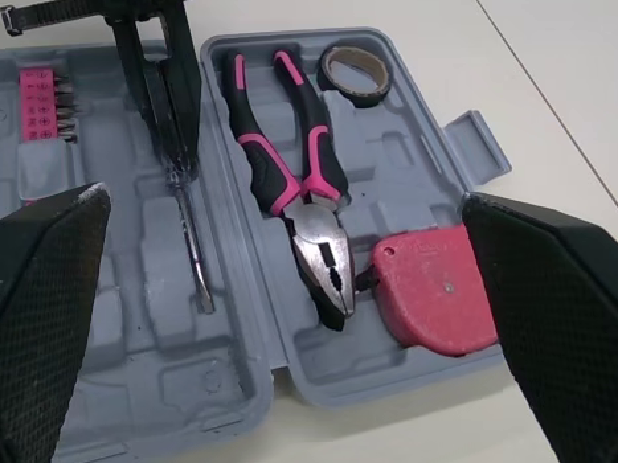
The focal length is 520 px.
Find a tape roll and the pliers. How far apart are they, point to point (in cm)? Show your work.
Tape roll: pixel (359, 58), depth ≈ 31.4 cm
Pliers: pixel (306, 204), depth ≈ 24.7 cm
Difference across the image ≈ 9.3 cm
Depth difference = 31.4 - 24.7 = 6.7 cm
Straight-line distance = sqrt(difference across the image^2 + depth difference^2) = sqrt(9.3^2 + 6.7^2) = 11.5 cm
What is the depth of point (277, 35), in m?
0.300
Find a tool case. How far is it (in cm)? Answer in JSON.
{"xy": [174, 378], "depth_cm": 20.2}
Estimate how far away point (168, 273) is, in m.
0.220
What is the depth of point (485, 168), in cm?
26.3
